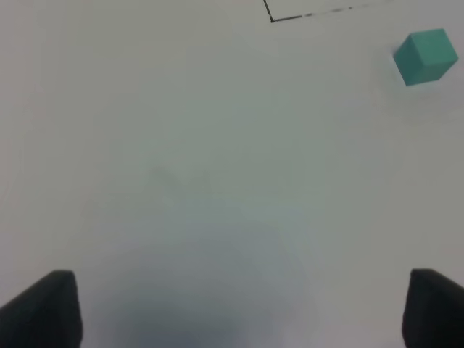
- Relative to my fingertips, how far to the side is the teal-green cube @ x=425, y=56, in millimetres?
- 187 mm to the right.
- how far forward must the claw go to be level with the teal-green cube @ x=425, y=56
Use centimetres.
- Approx. 34.8 cm.
